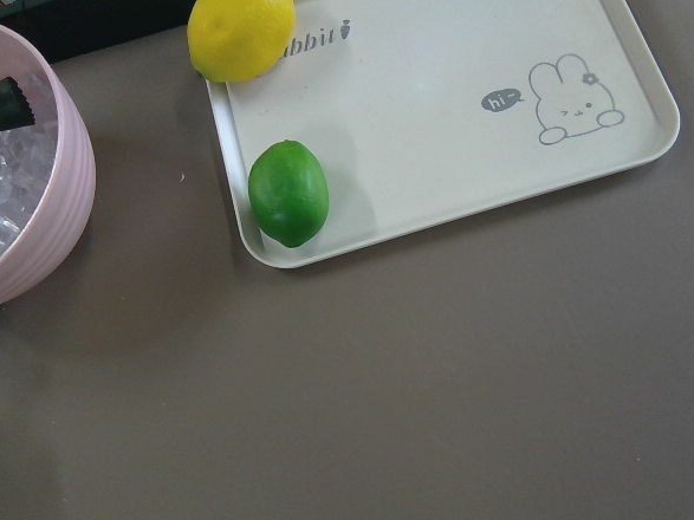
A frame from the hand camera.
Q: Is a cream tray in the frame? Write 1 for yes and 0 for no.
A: 1
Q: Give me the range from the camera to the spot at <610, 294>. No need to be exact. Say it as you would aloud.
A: Thirty-five centimetres.
